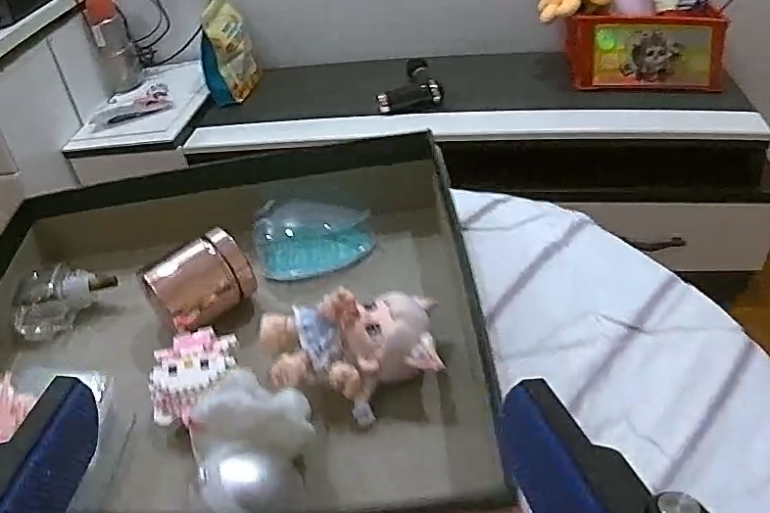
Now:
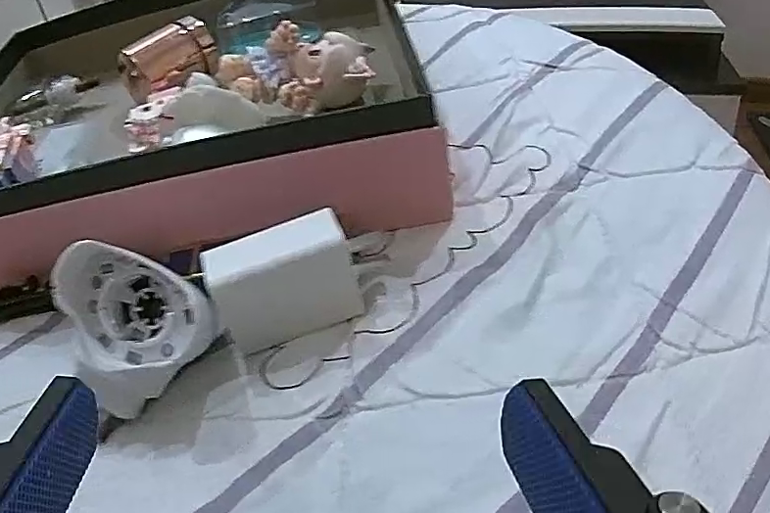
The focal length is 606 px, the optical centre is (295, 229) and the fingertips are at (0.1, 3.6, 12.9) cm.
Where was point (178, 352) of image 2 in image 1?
out of view
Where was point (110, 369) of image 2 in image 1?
out of view
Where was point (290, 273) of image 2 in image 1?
out of view
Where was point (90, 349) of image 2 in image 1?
out of view
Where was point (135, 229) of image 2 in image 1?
out of view
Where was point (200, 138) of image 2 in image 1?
[240, 487]
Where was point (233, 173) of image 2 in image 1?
out of view
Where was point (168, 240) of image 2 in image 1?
out of view
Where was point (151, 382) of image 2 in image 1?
out of view
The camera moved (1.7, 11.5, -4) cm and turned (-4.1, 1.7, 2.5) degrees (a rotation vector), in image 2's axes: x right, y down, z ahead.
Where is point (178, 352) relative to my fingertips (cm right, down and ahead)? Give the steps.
Match in image 1: out of view, so can't triangulate
Depth ≈ 19.8 cm
Right of the camera = (x - centre x) · depth / focal length = (178 - 295) · 19.8 / 606 = -3.8 cm
Down from the camera = (y - centre y) · depth / focal length = (352 - 229) · 19.8 / 606 = 4.0 cm
From the fingertips = (right, down, depth) - fingertips = (-3.8, 4.0, 19.8) - (0.1, 3.6, 12.9) = (-3.9, 0.4, 6.9) cm
Between the fingers? no
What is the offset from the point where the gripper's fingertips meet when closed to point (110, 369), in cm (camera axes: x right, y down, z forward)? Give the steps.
Match in image 1: out of view, so can't triangulate
Depth ≈ 19.3 cm
Right of the camera ≈ -6.2 cm
Down from the camera ≈ 4.7 cm
From the fingertips = (right, down, depth) - fingertips = (-6.2, 4.7, 19.3) - (0.1, 3.6, 12.9) = (-6.3, 1.1, 6.4) cm
Between the fingers? no
